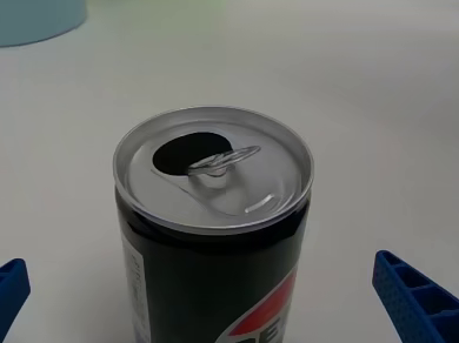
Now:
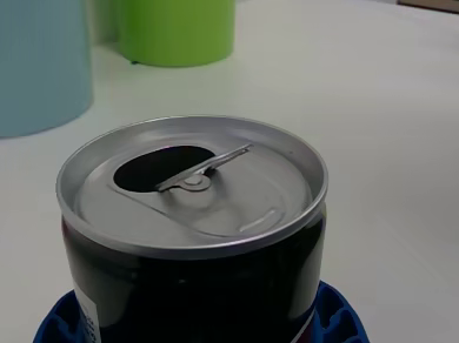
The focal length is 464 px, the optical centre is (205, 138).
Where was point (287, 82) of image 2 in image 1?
[276, 5]
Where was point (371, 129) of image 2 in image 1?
[351, 45]
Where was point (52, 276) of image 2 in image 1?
[47, 155]
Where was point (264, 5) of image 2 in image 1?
out of view
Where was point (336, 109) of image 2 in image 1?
[320, 28]
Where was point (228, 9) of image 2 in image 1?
out of view
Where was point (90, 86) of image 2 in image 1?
[83, 2]
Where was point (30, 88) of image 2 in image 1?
out of view
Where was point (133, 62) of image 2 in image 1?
out of view
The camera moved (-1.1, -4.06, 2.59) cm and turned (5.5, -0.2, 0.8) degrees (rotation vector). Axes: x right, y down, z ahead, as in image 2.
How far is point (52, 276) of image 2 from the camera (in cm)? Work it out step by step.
Same point in image 1: (47, 155)
Lens distortion: small
With the camera's turn undone = (47, 155) rotated by (-5.5, 0.2, -0.8) degrees = (48, 202)
Shift in y = 202 − 276 = -74 px
Pixels from centre = 202 − 138 = 64 px
Depth = (focal length × move down − pixels from centre × move ahead) / shift = (464 × (-4.06) − 64 × 2.59) / (-74) = (-1883.84 − 165.76) / (-74) = -2049.6 / (-74) = 27.7 cm
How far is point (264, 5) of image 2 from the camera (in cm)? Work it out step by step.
Same point in image 1: out of view, so can't triangulate
Estimated depth ≈ 82.4 cm
